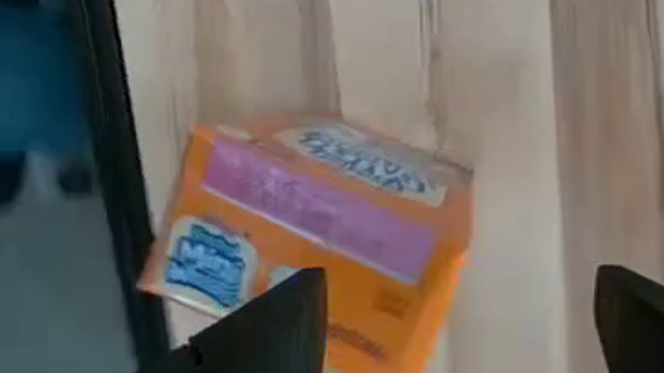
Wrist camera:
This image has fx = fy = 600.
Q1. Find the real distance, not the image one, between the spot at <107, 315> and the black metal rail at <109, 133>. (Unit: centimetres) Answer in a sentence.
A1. The spot at <107, 315> and the black metal rail at <109, 133> sit about 9.0 cm from each other.

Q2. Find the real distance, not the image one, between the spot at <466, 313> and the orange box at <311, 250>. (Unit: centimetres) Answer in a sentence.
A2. The spot at <466, 313> and the orange box at <311, 250> sit about 14.6 cm from each other.

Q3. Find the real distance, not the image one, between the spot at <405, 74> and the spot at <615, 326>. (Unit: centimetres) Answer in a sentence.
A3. The spot at <405, 74> and the spot at <615, 326> sit about 17.2 cm from each other.

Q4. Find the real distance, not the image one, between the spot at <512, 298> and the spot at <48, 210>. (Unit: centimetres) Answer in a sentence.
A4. The spot at <512, 298> and the spot at <48, 210> sit about 22.3 cm from each other.

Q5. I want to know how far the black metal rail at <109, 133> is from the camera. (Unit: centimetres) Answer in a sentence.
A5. The black metal rail at <109, 133> appears at a camera distance of 28.9 cm.

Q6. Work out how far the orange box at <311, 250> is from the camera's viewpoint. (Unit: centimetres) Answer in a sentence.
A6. The camera sees the orange box at <311, 250> at a depth of 13.6 cm.

